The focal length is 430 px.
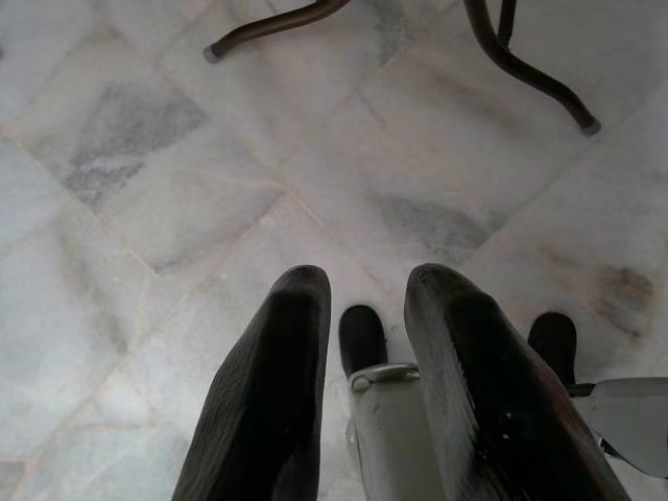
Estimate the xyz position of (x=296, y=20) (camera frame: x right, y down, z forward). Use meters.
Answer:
(-0.055, -0.307, 0.559)

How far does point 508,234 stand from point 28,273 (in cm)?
78.7

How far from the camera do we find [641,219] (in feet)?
2.19

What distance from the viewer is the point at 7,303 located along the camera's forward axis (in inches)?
27.09

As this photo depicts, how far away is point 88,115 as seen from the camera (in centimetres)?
70.5

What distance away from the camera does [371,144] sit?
68.3cm

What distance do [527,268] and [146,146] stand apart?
65.3 centimetres

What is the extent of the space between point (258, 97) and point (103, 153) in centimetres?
27.6

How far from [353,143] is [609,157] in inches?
16.33

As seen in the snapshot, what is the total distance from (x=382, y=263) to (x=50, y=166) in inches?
22.77

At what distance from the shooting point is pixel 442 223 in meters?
0.67

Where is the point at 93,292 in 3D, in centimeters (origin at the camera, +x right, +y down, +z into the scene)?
(-40.1, 7.0, 68.4)

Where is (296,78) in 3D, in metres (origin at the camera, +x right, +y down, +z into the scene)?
(-0.068, -0.284, 0.694)

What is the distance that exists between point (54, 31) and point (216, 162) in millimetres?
378

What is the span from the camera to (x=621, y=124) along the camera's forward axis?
0.68 meters

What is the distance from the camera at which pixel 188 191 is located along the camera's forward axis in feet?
2.26

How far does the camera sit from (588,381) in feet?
2.14

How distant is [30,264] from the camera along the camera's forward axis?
691 millimetres
